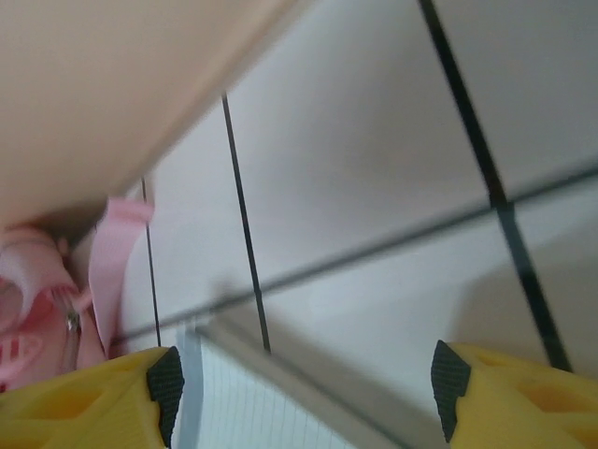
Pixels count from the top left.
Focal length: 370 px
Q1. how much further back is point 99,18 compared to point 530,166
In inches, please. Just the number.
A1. 2.9

